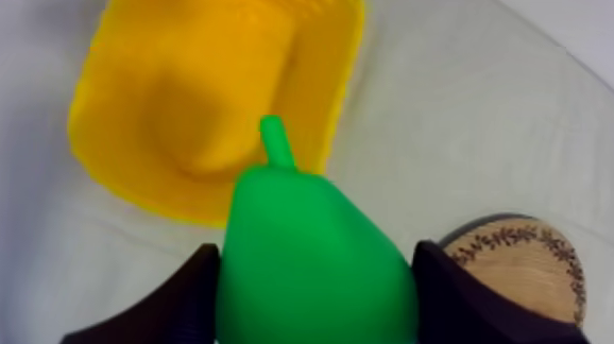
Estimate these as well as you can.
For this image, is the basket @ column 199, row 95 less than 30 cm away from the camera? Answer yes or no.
no

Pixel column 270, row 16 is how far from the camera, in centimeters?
37.9 cm

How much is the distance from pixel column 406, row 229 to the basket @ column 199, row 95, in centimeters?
25.0 cm

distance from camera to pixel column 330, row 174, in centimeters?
40.6 cm

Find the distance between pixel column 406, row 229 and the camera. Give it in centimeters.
42.1 cm

